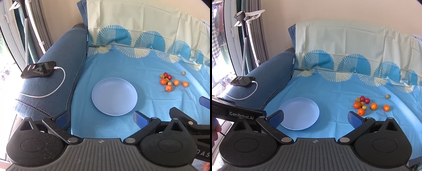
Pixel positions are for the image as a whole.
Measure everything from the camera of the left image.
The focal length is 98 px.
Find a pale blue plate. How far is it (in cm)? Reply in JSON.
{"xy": [114, 96], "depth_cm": 43.2}
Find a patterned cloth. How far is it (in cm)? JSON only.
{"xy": [131, 19], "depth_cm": 54.2}
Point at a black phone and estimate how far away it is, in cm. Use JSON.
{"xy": [39, 69], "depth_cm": 31.6}
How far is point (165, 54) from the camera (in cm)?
61.2
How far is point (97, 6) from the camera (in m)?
0.501
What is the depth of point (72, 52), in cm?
46.0
